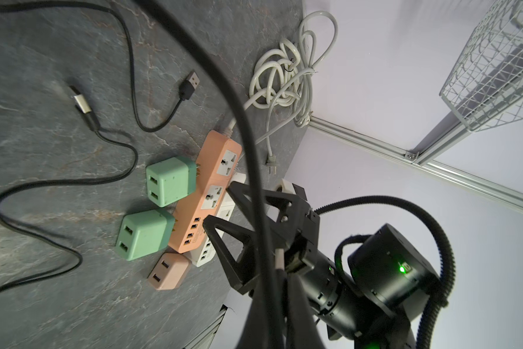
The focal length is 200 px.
Seen from the wrist camera, the green adapter at 170,175 is offset from the fingertips by 0.11 m to the left.
The green adapter at 170,175 lies at roughly 0.21 m from the camera.
